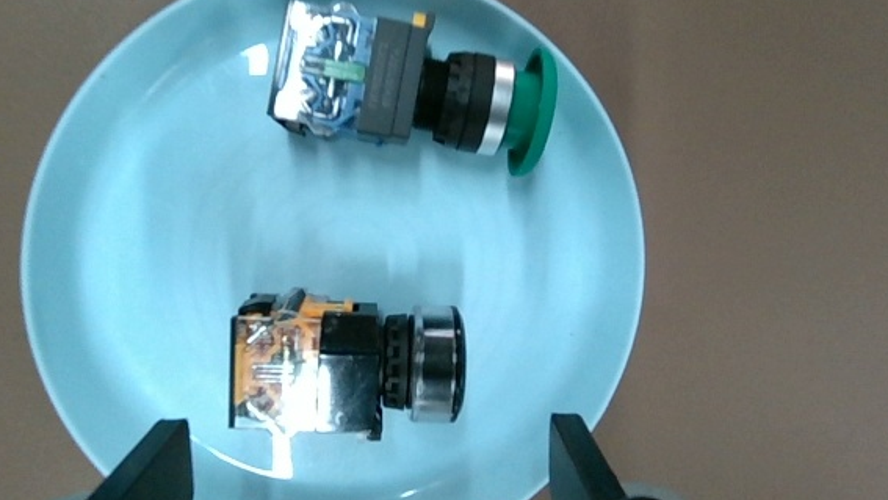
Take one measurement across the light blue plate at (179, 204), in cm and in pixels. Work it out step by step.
True size ≈ 18.3 cm
Opposite edges: (22, 262), (642, 262)
Apparent size = 642 - 22 = 620 px
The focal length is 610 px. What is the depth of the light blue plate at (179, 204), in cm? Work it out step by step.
Depth = focal length * true size / apparent size = 610 * 18.3 / 620 = 18.0 cm
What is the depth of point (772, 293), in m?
0.217
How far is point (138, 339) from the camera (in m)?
0.190
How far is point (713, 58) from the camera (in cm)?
20.9
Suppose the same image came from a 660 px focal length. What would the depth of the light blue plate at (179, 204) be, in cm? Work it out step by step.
Depth = focal length * true size / apparent size = 660 * 18.3 / 620 = 19.5 cm
